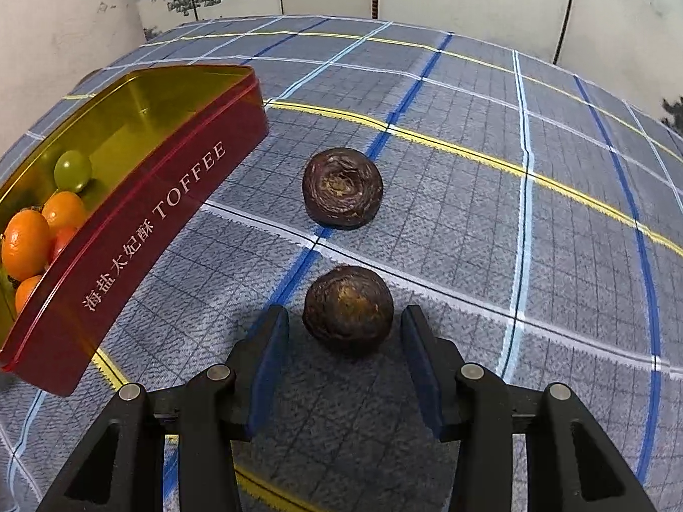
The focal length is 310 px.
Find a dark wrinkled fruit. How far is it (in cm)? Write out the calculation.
Location: (350, 304)
Edge pixels: (315, 280), (384, 338)
Size in the image = √((384 − 315)² + (338 − 280)²) = 90 px
Actual size ≈ 3.4 cm
Depth = focal length × actual size ÷ size in the image = 310 × 3.4 ÷ 90 = 11.7 cm
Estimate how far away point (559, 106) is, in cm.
25.4
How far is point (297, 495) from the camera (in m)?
0.082
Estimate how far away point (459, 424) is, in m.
0.061
